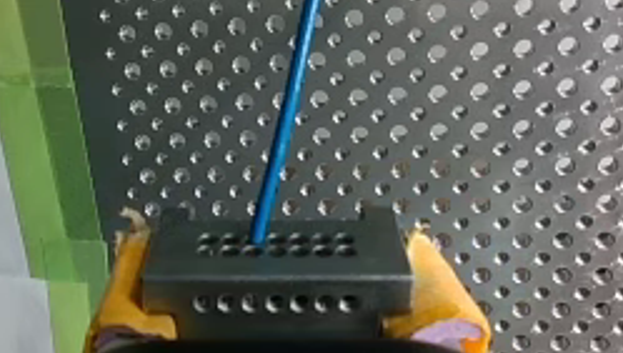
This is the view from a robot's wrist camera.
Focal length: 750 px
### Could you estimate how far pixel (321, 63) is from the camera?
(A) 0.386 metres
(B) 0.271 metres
(A) 0.386 metres

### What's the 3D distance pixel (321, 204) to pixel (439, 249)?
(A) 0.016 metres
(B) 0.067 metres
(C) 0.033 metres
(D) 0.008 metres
(B) 0.067 metres

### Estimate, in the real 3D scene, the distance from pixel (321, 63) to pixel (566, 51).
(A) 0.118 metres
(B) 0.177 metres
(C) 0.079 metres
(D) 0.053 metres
(A) 0.118 metres

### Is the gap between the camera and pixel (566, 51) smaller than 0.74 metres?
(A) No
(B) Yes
(B) Yes

